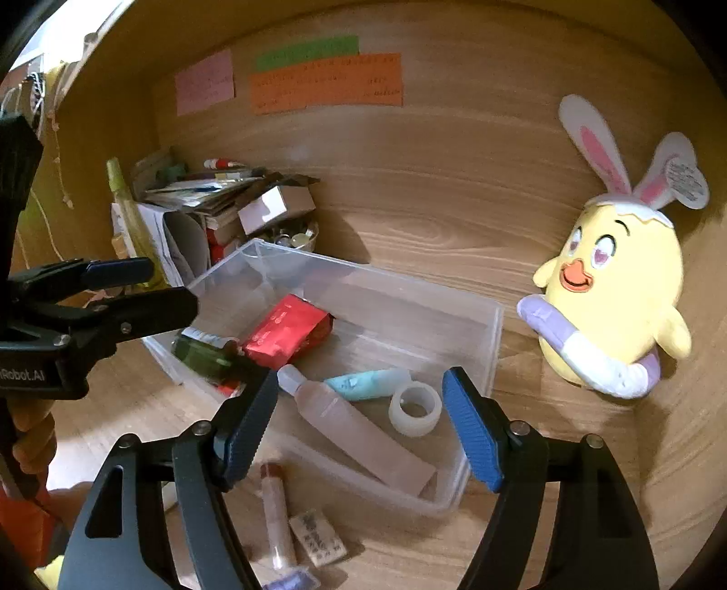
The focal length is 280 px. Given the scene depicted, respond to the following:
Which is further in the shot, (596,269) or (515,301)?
(515,301)

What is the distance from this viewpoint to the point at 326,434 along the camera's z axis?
0.634ft

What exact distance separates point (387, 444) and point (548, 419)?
0.147 m

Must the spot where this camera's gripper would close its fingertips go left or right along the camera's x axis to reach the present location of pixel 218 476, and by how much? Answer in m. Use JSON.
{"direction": "left", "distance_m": 0.038}

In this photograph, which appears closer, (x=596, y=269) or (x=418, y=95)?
(x=596, y=269)

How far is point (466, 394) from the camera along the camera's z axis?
92 millimetres

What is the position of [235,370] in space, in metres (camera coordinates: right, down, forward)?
(-0.102, 0.057, 0.211)

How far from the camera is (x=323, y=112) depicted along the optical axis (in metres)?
0.279

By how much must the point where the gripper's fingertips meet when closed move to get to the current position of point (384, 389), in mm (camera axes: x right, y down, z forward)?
(19, 33, 85)

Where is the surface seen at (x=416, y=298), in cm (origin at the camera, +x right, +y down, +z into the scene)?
(4.9, -0.2, 23.4)

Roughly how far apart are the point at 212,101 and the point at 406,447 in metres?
0.504

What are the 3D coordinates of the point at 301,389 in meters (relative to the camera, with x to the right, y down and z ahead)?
(-0.044, 0.069, 0.210)

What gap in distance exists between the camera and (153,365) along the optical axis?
25.0 centimetres

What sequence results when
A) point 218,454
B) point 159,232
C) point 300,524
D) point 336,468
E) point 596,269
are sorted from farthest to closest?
point 159,232
point 596,269
point 300,524
point 336,468
point 218,454

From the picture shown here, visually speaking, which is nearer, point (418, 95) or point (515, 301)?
point (418, 95)

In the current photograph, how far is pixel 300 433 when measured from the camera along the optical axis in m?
0.200

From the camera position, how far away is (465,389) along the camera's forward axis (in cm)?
9.5

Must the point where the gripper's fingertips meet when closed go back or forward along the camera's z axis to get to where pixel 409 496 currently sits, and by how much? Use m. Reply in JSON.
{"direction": "back", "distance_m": 0.027}

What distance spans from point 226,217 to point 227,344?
18.4cm

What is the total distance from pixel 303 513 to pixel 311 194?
0.357m

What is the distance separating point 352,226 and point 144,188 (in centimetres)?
34.6

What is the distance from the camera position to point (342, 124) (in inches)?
11.12

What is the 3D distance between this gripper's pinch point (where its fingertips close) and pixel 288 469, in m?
0.114

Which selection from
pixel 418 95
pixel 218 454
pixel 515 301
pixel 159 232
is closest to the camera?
pixel 218 454

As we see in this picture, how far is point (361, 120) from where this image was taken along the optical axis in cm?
27.2

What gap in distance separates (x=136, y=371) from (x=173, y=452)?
277 mm

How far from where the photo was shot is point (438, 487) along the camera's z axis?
162 millimetres
